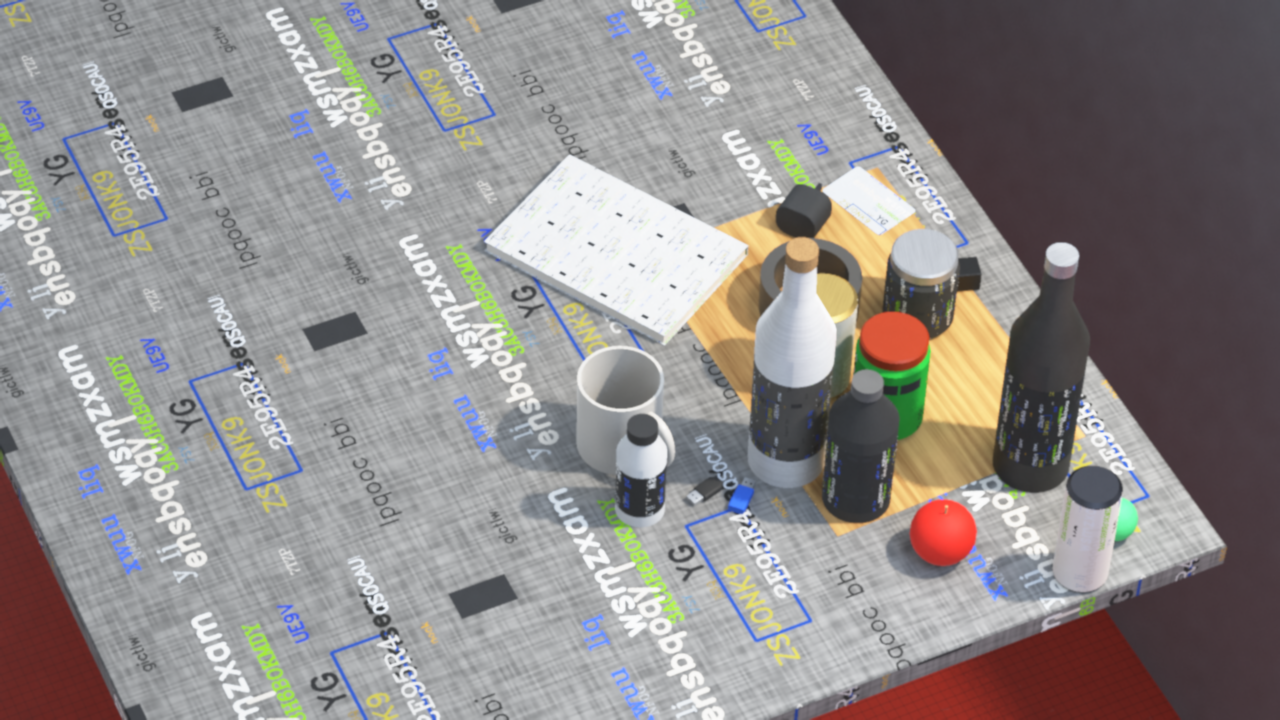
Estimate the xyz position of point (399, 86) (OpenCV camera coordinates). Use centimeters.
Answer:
(-25.6, -29.1, 412.9)

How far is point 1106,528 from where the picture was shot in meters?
3.625

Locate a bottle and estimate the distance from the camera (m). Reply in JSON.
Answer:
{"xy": [641, 473], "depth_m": 3.678}

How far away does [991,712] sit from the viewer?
477.4 cm

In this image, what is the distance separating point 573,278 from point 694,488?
29.3cm

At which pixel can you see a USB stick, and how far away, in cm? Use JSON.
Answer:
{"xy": [742, 496], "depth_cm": 375.7}

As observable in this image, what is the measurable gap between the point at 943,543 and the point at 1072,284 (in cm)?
28.1

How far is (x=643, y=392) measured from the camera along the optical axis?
3800 mm

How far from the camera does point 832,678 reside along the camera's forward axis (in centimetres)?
362.5

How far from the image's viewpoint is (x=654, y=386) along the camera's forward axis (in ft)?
12.388

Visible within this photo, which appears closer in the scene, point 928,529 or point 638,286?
point 928,529

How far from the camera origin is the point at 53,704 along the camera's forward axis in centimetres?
475.2

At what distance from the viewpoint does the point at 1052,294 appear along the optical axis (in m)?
3.597

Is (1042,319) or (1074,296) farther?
(1074,296)

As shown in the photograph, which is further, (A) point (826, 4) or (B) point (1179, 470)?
(B) point (1179, 470)

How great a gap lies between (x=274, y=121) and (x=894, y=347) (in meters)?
0.762

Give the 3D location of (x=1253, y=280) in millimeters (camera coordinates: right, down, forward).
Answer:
(668, -87, 4216)

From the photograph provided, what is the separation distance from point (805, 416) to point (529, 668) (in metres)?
0.359

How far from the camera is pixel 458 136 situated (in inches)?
160.71
